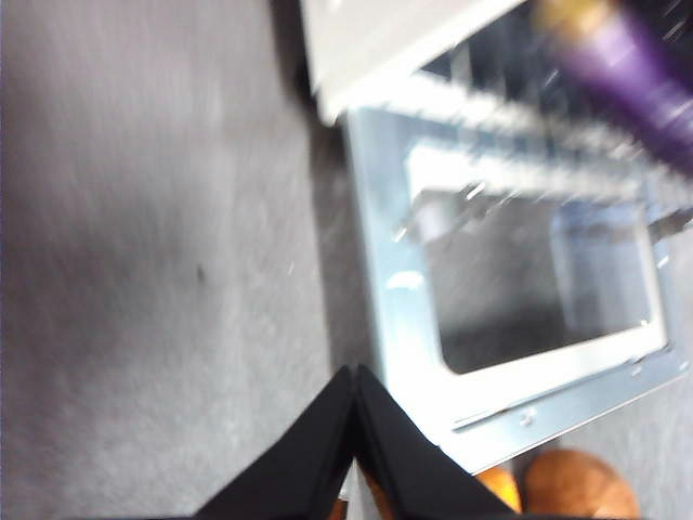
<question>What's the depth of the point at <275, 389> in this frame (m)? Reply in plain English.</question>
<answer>The distance between the lens and the point at <275, 389> is 0.207 meters.</answer>
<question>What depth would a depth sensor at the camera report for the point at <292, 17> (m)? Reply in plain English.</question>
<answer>From the viewpoint of this photo, the point at <292, 17> is 0.247 meters away.</answer>
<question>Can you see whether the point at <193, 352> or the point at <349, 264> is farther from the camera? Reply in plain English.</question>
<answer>When the point at <193, 352> and the point at <349, 264> are compared by camera distance, the farther is the point at <349, 264>.</answer>
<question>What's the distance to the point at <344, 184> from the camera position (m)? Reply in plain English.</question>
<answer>The point at <344, 184> sits 0.248 meters from the camera.</answer>
